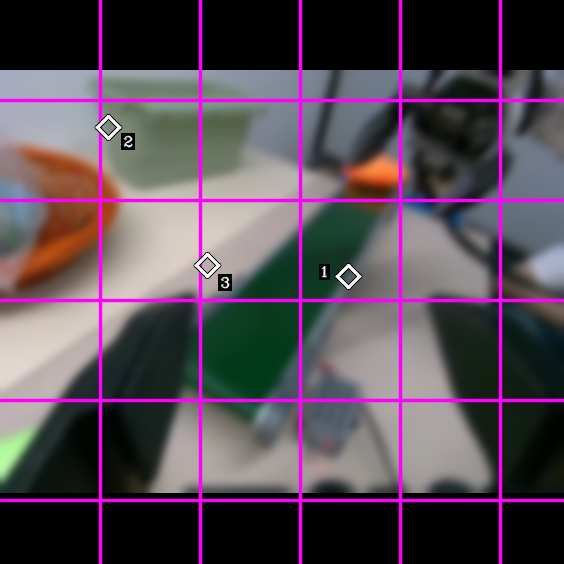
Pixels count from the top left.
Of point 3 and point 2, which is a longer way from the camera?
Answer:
Point 2
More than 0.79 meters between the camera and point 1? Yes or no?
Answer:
No
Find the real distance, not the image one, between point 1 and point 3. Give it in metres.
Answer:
0.184 meters
